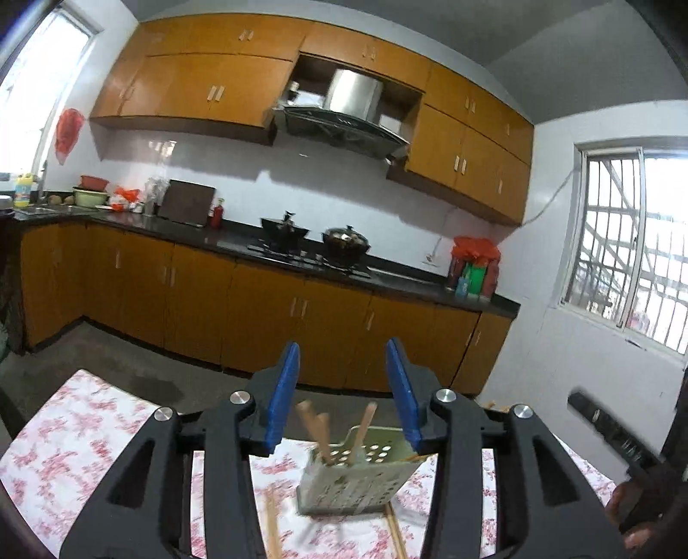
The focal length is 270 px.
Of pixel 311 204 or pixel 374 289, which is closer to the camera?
pixel 374 289

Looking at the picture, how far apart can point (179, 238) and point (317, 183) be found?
1.05 meters

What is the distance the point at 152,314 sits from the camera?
4.211ft

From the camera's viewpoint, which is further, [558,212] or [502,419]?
[558,212]

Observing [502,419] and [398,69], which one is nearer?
[502,419]

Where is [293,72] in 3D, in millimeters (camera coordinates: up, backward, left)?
(1403, -1378, 339)

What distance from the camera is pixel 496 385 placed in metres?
1.73

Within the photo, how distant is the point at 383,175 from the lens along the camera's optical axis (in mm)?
1932

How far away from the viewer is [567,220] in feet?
4.41

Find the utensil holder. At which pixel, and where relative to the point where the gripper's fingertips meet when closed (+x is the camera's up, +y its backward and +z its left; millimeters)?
(353, 477), offset (-191, -110, -12)

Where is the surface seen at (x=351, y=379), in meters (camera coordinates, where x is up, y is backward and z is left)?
(-0.635, -1.593, -0.054)

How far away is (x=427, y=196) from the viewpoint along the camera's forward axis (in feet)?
6.64

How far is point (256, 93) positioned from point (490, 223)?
7.242 ft

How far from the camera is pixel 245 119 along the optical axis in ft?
4.38

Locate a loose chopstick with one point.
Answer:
(272, 529)

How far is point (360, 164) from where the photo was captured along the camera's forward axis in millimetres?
1886

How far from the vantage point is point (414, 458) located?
255mm

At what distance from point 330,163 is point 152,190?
1390mm

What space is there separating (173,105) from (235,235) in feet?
3.47
